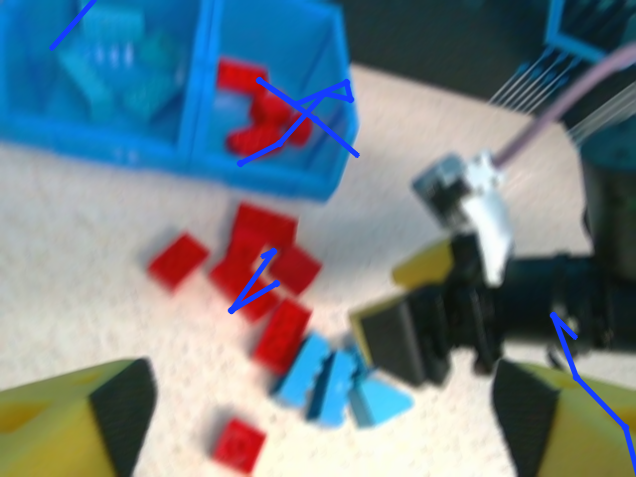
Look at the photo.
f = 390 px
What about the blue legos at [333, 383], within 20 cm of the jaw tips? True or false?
false
